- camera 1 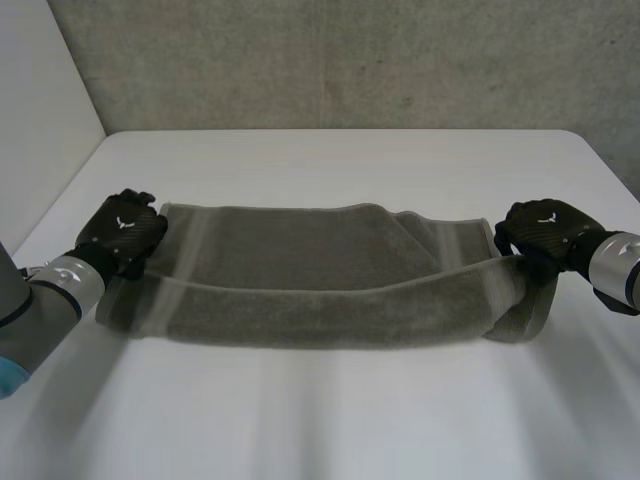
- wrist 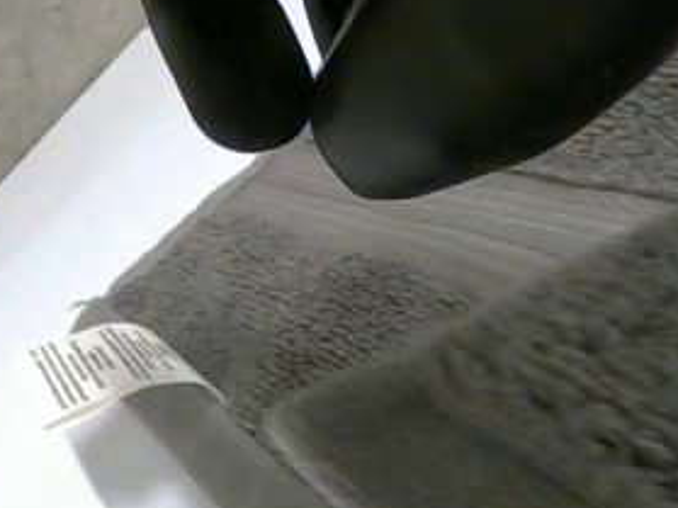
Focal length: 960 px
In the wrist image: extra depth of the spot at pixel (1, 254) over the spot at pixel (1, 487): 18.6 cm
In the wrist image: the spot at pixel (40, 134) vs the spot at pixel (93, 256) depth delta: 19.8 cm
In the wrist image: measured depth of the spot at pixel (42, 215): 50.0 cm
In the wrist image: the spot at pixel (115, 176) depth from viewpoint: 46.8 cm
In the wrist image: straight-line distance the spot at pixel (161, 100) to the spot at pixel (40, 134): 14.4 cm
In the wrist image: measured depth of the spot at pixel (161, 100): 50.6 cm
